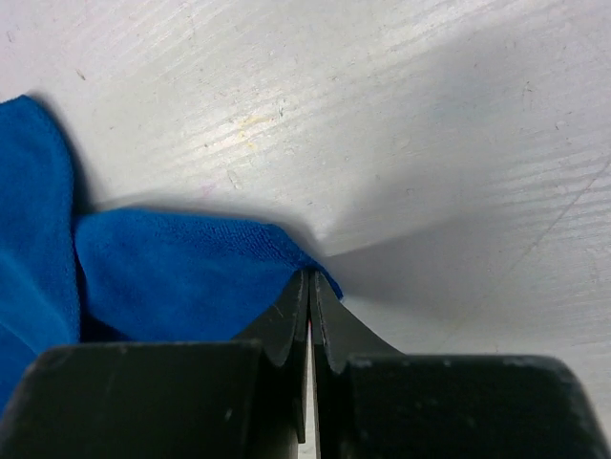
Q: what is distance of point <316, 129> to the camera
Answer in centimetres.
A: around 12.9 centimetres
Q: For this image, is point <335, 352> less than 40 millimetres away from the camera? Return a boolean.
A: false
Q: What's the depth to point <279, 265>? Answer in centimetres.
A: around 14.9 centimetres
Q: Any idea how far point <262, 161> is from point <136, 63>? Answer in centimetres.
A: around 6.3 centimetres
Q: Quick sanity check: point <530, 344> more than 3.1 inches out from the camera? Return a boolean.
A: true
